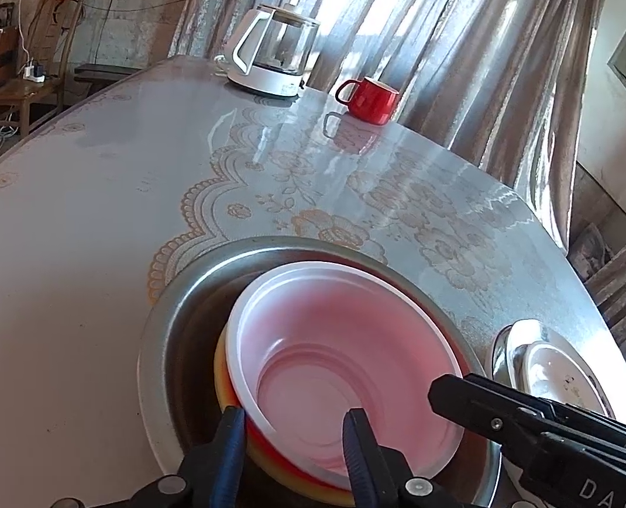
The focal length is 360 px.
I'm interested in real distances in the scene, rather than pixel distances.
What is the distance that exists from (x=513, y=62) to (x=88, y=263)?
2.00m

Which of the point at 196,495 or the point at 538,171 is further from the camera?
the point at 538,171

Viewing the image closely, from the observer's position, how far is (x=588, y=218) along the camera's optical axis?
7.357 ft

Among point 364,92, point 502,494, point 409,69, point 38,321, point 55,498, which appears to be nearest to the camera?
point 55,498

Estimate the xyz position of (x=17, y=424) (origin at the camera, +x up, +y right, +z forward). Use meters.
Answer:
(-0.071, -0.137, 0.110)

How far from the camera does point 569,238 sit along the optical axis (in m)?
2.30

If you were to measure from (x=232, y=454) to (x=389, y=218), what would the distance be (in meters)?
0.35

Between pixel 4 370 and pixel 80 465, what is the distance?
0.07 meters

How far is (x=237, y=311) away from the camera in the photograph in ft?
0.45

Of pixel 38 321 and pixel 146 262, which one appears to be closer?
pixel 38 321

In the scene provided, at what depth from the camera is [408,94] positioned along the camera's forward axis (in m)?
1.73

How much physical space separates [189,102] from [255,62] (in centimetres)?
16.9

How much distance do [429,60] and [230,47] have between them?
4.851 ft

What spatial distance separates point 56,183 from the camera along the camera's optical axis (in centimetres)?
24.4

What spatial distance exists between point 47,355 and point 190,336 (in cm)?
8.8

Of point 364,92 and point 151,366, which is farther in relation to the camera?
point 364,92

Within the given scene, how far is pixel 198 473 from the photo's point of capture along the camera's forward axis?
70mm

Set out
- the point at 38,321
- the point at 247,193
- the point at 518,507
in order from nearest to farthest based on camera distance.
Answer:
the point at 518,507 < the point at 38,321 < the point at 247,193

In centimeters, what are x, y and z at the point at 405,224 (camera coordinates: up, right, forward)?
(3.6, 10.7, 40.9)

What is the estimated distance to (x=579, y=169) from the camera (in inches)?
80.53

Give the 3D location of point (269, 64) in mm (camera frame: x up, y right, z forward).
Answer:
(344, -70, 579)

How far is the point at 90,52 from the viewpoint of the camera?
61.50 inches

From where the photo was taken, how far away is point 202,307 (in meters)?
0.15
